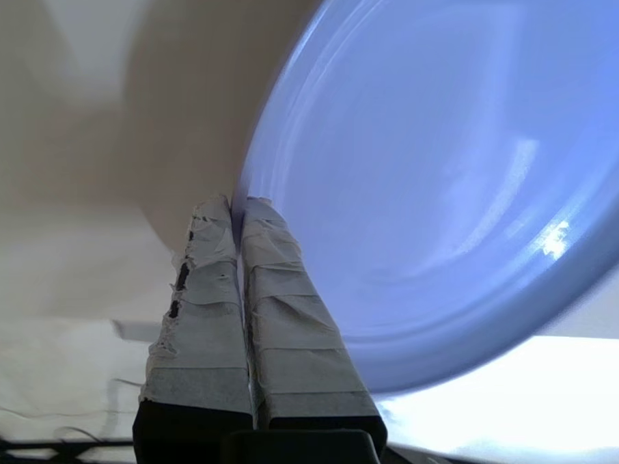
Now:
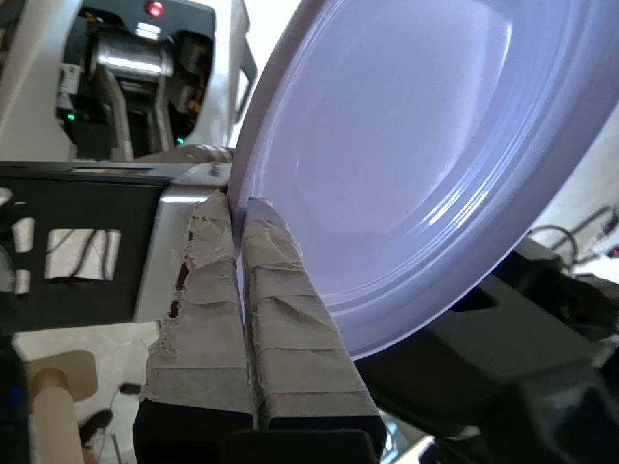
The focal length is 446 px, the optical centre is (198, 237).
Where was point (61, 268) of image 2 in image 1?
out of view
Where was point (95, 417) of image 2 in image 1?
out of view
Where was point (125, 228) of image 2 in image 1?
out of view
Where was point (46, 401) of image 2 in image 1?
out of view
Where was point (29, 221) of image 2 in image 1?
out of view
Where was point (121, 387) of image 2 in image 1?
out of view
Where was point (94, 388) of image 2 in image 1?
out of view
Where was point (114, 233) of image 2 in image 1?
out of view
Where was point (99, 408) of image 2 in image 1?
out of view
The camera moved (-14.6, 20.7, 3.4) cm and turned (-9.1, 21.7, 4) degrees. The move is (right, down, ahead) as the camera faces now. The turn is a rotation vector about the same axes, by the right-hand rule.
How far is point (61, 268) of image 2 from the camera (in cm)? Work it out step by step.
In image 1: out of view, so can't triangulate
Estimated depth ≈ 37.7 cm
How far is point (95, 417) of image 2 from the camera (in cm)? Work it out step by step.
In image 1: out of view, so can't triangulate
Estimated depth ≈ 205.7 cm
